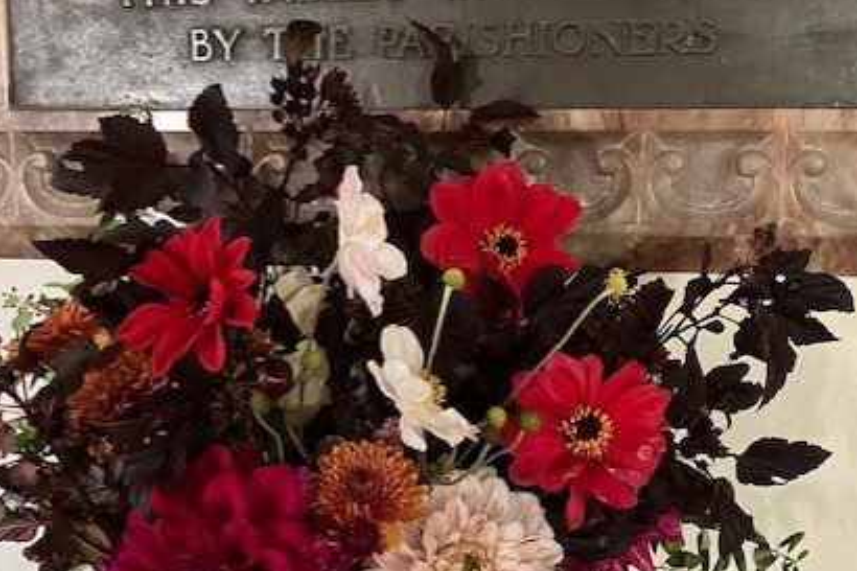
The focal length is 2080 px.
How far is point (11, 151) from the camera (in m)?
1.572
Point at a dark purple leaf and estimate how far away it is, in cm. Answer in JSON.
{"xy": [126, 168], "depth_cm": 121.1}
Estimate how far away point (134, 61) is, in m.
1.530
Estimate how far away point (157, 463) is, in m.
1.168
